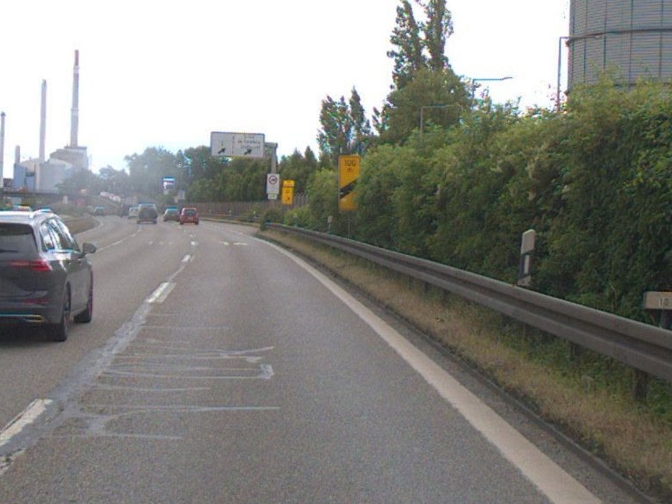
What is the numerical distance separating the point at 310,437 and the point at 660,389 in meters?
2.38

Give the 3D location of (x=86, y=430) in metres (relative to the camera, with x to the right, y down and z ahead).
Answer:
(-1.73, 1.18, 9.70)

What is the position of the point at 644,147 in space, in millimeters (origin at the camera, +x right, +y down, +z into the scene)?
(2768, -894, 12640)

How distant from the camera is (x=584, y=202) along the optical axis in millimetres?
14524

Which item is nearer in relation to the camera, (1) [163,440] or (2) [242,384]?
(1) [163,440]

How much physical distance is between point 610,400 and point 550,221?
6.86 meters

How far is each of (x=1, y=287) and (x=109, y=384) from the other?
8.73 ft

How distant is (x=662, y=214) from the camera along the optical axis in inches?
467

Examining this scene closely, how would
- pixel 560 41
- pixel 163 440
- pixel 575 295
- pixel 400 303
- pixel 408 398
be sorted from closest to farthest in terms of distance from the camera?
pixel 163 440, pixel 408 398, pixel 575 295, pixel 400 303, pixel 560 41

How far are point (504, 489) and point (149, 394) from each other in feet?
14.7

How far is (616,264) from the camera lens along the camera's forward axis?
44.6ft

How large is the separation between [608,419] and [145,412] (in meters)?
3.51

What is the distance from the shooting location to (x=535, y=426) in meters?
10.3

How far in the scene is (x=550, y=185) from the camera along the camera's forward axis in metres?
16.4

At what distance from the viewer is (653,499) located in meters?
7.58

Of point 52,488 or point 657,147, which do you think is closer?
point 52,488

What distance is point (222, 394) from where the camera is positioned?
11851mm

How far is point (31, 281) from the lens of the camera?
1460 centimetres

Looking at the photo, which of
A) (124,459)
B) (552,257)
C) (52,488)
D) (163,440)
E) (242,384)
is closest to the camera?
(52,488)

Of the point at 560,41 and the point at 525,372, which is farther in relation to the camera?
the point at 560,41

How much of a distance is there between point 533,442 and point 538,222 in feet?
25.0

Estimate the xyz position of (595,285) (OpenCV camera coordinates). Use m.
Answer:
(2.60, 0.32, 14.17)

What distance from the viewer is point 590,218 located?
1459 centimetres
